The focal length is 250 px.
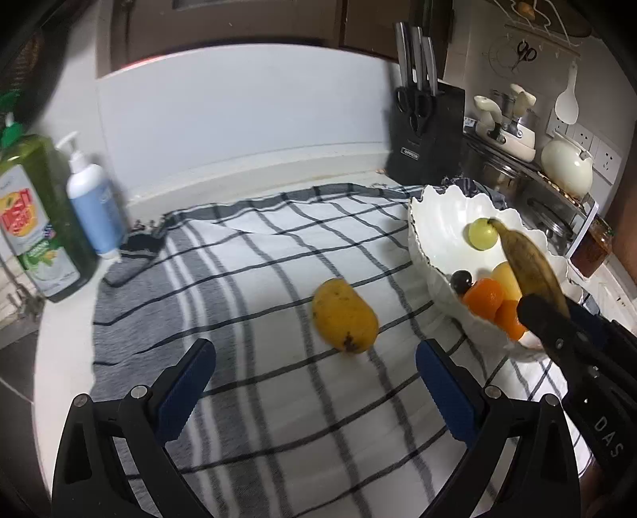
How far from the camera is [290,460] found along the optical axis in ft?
0.452

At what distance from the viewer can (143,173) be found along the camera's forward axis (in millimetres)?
279

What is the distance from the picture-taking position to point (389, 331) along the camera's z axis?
221 millimetres

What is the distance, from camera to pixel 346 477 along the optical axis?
0.424 feet

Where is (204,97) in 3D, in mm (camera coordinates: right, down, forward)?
(-157, -242, 254)

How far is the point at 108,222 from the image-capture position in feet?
0.765

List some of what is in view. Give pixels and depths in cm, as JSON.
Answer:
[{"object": "mango", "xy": [344, 321], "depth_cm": 18.9}]

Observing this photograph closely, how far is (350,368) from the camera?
0.640ft

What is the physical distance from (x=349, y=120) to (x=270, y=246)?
0.298m

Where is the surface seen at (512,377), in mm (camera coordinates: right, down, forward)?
(211, 115, 180)

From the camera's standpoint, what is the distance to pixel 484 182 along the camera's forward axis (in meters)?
0.459

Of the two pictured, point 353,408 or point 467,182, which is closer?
point 353,408

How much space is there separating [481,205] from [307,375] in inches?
14.15

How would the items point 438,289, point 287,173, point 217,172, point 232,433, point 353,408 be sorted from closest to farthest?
1. point 232,433
2. point 353,408
3. point 438,289
4. point 217,172
5. point 287,173

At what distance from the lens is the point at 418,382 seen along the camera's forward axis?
18.5 cm

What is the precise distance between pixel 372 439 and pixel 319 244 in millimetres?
225

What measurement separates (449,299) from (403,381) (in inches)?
3.15

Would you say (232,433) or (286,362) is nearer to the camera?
(232,433)
